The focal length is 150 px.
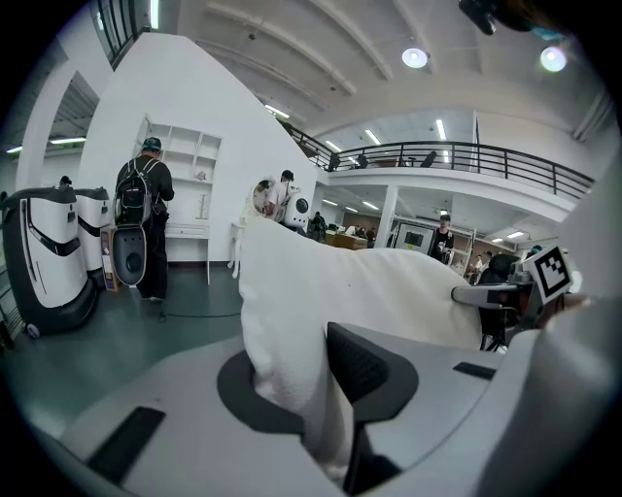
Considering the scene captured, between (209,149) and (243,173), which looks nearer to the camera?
(209,149)

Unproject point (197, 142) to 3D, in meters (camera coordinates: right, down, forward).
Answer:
(-1.462, -1.391, 1.318)

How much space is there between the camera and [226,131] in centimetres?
158.2

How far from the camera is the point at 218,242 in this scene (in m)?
2.032

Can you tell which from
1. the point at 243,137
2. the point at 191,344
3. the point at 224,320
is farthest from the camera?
the point at 243,137

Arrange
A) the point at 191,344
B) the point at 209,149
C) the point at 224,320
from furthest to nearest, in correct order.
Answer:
the point at 209,149, the point at 224,320, the point at 191,344

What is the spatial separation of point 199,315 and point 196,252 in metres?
1.171

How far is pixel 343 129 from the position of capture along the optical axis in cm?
508.0

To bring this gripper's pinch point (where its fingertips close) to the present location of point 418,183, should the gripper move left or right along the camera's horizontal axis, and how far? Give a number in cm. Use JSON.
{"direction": "right", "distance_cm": 234.7}

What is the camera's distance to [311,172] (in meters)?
2.729

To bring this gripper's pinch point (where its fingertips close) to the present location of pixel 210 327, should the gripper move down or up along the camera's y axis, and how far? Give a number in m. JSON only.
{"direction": "down", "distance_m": 0.617}

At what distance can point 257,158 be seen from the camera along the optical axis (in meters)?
2.005

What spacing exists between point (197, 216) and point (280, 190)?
1.220m

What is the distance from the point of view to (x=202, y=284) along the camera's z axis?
1.580 m

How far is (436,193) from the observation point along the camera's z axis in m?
2.835

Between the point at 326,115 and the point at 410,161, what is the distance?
12.438 ft

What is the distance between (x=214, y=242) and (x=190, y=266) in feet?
1.725

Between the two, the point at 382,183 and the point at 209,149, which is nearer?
the point at 209,149

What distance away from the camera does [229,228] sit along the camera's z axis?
2088 mm

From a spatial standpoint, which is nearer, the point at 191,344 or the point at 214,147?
the point at 191,344

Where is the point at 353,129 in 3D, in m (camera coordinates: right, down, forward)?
(1.667, -5.098, 4.976)

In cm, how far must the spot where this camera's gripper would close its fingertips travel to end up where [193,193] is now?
235.5

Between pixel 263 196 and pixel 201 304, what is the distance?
1813mm

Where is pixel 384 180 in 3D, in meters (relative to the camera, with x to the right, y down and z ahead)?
(1.792, -1.809, 3.282)

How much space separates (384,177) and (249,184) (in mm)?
3162

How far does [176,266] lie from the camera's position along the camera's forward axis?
1701 mm

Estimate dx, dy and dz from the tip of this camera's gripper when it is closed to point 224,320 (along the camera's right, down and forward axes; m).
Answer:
(-0.842, 0.597, 1.070)
